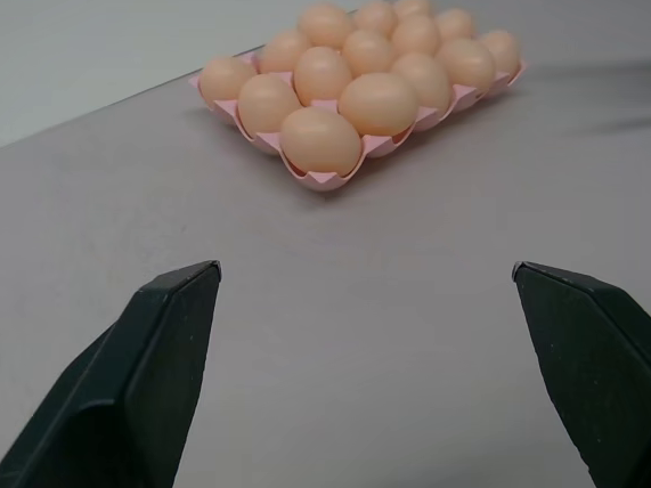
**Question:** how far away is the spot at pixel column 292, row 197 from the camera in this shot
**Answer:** about 26.9 cm

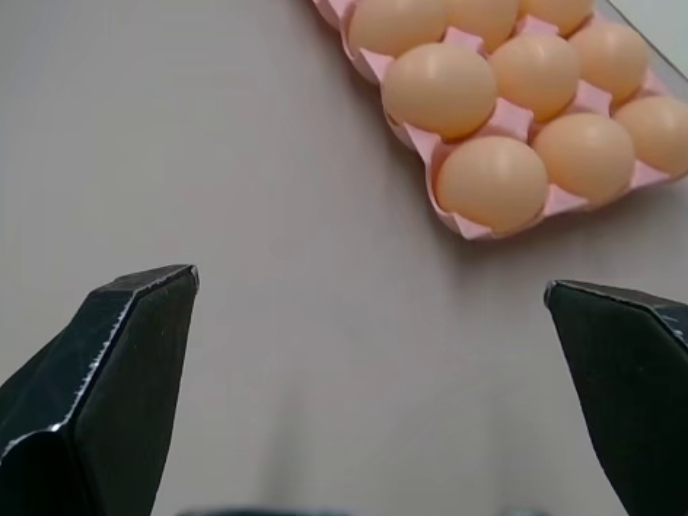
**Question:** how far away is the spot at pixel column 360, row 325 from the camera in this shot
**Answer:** about 21.1 cm

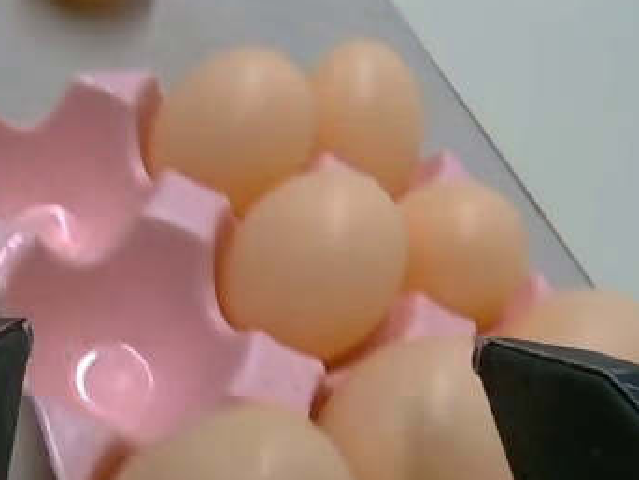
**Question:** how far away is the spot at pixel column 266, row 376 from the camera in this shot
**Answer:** about 14.5 cm

